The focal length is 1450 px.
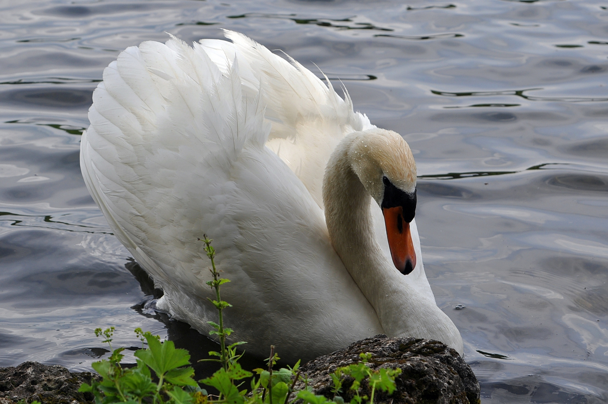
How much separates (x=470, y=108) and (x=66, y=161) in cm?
517

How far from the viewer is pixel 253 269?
8.27 meters

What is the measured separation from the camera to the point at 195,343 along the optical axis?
9.64 meters

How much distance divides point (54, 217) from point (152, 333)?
330cm

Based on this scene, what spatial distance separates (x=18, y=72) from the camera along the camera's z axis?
19.0 metres

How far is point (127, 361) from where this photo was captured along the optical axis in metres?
8.98

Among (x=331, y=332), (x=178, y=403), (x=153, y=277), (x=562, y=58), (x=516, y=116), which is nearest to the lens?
(x=178, y=403)

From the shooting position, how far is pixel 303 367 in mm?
6328

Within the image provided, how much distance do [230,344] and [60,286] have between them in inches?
77.3

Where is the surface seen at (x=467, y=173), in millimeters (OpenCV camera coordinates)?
(1626, -284, 14453)

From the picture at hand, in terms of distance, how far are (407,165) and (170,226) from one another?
1.71m

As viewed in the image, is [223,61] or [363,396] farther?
[223,61]

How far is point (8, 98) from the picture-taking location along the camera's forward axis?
17.6 meters

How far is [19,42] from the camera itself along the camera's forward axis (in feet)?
68.0

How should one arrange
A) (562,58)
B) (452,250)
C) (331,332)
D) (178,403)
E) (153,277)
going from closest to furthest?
(178,403)
(331,332)
(153,277)
(452,250)
(562,58)

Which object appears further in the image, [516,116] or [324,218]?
[516,116]

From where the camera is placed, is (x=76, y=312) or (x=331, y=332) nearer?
(x=331, y=332)

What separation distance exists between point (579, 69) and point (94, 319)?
1108cm

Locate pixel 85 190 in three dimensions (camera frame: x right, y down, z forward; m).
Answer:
(-2.08, -0.11, 13.87)

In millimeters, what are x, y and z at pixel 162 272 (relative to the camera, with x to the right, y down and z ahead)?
(-904, 449, 9266)

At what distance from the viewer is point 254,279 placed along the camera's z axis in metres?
8.31

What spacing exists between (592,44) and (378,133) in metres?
13.4

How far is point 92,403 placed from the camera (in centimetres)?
596
